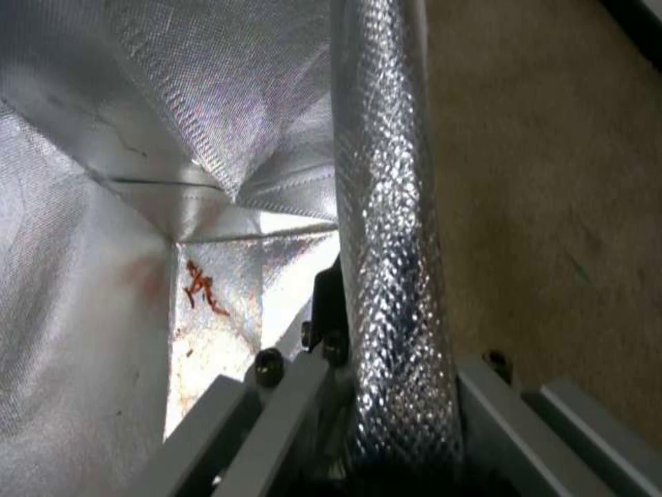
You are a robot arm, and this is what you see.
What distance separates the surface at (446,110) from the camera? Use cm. about 68.5 cm
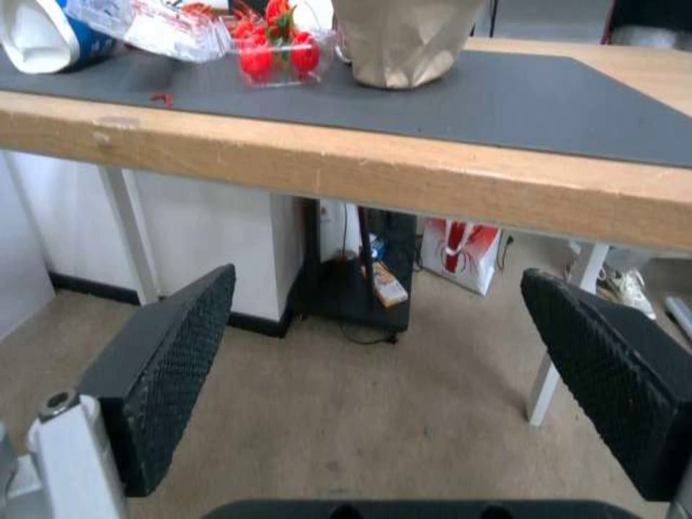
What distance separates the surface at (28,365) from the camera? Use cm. about 107.6 cm
